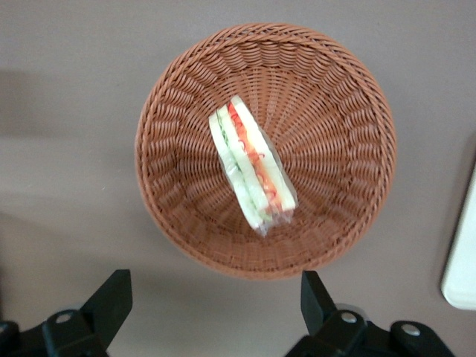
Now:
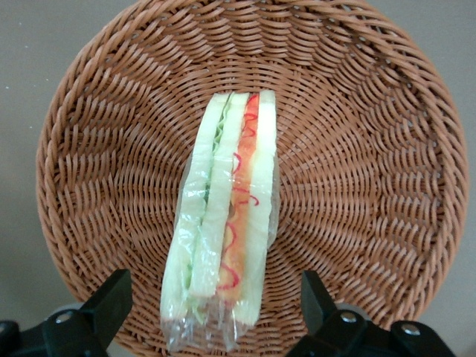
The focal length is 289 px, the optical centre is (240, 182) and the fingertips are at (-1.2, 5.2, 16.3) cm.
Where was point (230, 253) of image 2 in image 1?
[265, 184]
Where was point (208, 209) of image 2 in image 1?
[243, 172]
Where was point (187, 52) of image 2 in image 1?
[200, 83]
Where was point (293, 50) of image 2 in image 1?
[265, 59]
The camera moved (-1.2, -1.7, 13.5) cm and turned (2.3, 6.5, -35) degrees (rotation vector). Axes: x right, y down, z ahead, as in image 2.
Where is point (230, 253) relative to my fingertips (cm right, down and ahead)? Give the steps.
Same point in image 1: (265, 184)
Lens distortion: small
Without the rotation = (265, 184) rotated by (-2.3, -6.5, 35) degrees = (225, 199)
Shift in y = 199 - 253 = -54 px
Pixels from centre = 199 - 182 = 17 px
Depth = (focal length × move down - pixels from centre × move ahead) / shift = (289 × (-1.7) - 17 × 13.5) / (-54) = (-491.3 - 229.5) / (-54) = -720.8 / (-54) = 13.3 cm
Right of the camera = (x - centre x) × depth / focal length = (230 - 240) × 13.3 / 289 = -0.5 cm
Down from the camera = (y - centre y) × depth / focal length = (253 - 182) × 13.3 / 289 = 3.3 cm
From the fingertips = (right, down, depth) - fingertips = (-0.5, 3.3, 13.3) - (-1.2, 5.2, 16.3) = (0.7, -1.9, -3.0) cm
Between the fingers? no
